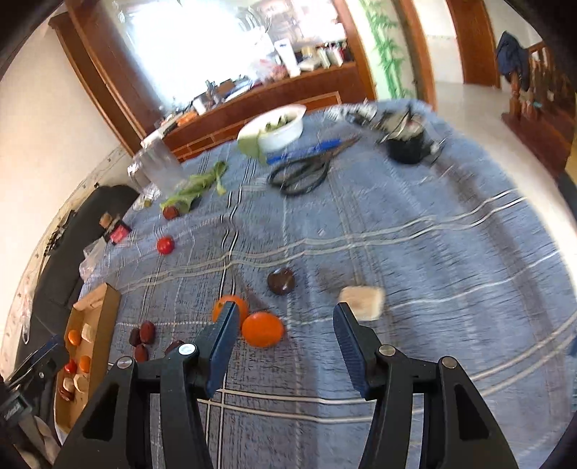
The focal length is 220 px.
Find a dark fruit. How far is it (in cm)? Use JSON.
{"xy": [281, 281], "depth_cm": 20.3}
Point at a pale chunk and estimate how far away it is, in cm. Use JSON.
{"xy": [362, 301], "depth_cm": 15.3}
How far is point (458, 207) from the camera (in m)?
0.18
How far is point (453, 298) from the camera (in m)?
0.14
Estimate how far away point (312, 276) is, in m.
0.21
